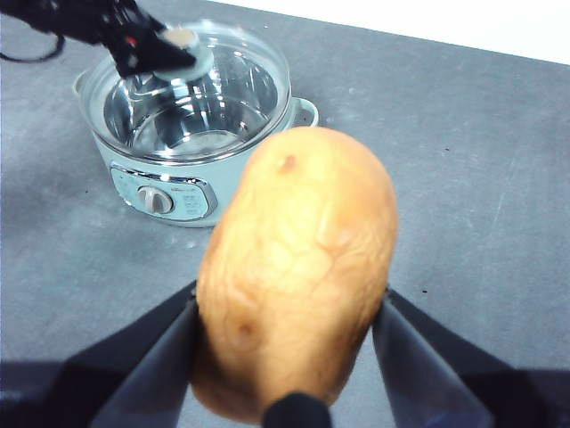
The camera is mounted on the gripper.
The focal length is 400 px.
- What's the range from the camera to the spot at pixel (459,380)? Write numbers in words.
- Three inches
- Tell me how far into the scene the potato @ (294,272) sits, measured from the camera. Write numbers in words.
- Four inches
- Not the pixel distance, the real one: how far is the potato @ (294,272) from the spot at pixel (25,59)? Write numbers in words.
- Thirty-three inches
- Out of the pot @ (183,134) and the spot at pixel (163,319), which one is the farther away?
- The pot @ (183,134)
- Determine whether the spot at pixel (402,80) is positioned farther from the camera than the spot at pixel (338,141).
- Yes
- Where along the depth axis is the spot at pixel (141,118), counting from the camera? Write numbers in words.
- Twenty-one inches
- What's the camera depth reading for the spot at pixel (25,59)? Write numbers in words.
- Twenty-eight inches
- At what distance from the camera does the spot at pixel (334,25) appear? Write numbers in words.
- Thirty-one inches
